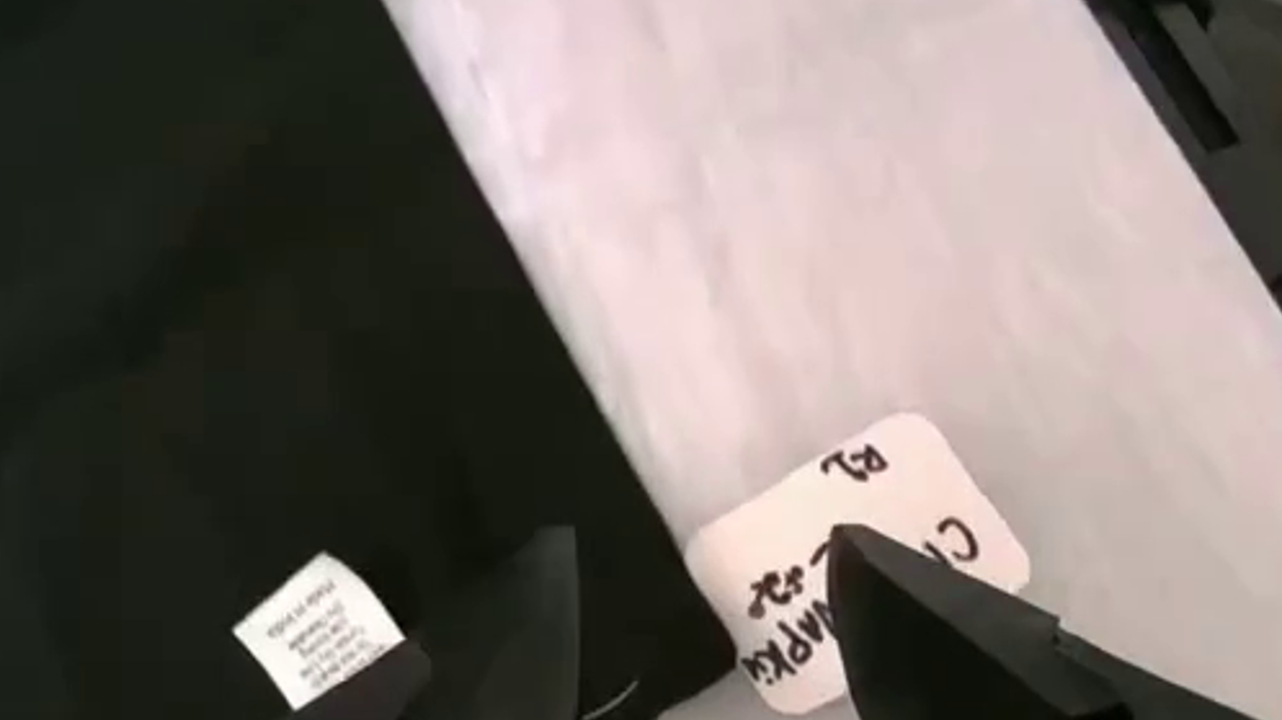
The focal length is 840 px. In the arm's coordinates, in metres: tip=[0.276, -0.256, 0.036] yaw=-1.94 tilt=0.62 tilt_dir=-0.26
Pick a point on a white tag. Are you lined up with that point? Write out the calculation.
White tag: at (321, 628)
Where the gripper would land if lowered vertically: (700, 600)
Error right in the picture ~ -0.072 m
Error up in the picture ~ -0.004 m
Picture right, in the arm's axes = (cos(yaw), sin(yaw)) = (cos(-1.94), sin(-1.94)) = (-0.361, -0.933)
Picture up, in the arm's axes = (-sin(yaw), cos(yaw)) = (0.933, -0.361)
Move = error right * picture right + error up * picture up = -0.072 * (-0.361, -0.933) + (-0.004) * (0.933, -0.361) = (0.022, 0.069) m
New position = tip + move = (0.276, -0.256) + (0.022, 0.069) = (0.298, -0.187) m
Length of the move = sqrt(0.022**2 + 0.069**2) = 0.072 m
Lined up (within 0.02 m)? 0.072 >= 0.02, so no
